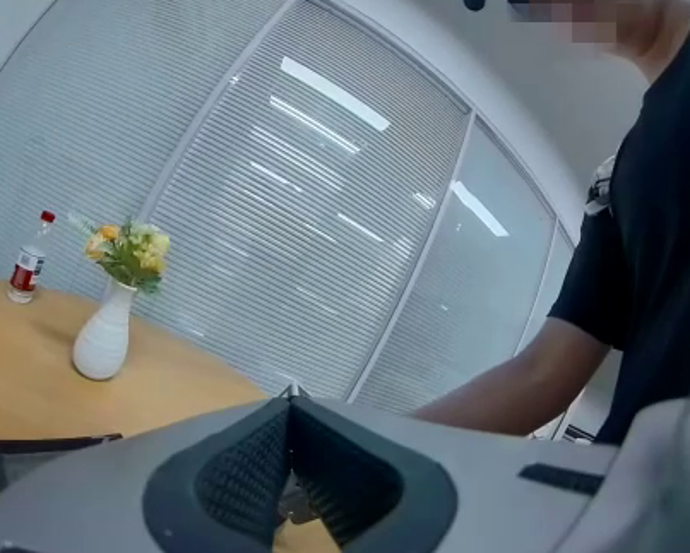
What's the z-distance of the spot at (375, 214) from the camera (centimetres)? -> roughly 110.4 centimetres
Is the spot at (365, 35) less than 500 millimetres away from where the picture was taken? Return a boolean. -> false
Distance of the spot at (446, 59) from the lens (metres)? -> roughly 1.226 metres
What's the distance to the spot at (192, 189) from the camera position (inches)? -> roughly 31.0 inches
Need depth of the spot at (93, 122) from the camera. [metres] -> roughly 0.579 metres
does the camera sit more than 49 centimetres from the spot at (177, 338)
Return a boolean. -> true
